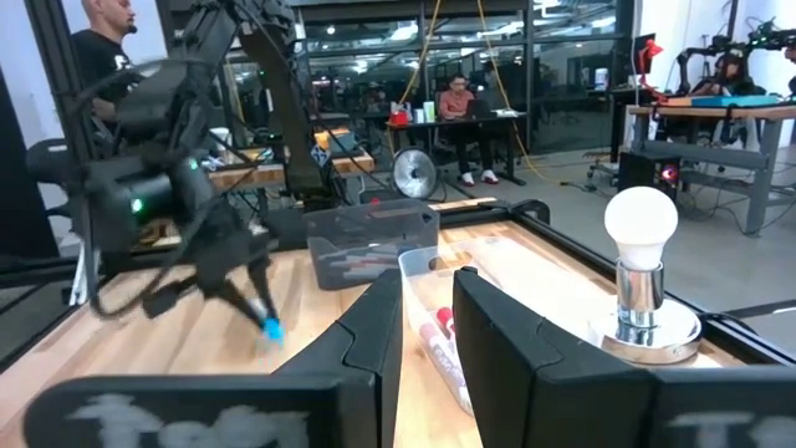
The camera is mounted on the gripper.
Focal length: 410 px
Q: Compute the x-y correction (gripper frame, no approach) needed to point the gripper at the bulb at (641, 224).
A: right: 205 millimeters, down: 72 millimeters
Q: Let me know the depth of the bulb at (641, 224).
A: about 355 millimeters
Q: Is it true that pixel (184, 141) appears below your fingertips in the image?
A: no
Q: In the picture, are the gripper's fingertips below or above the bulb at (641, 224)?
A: below
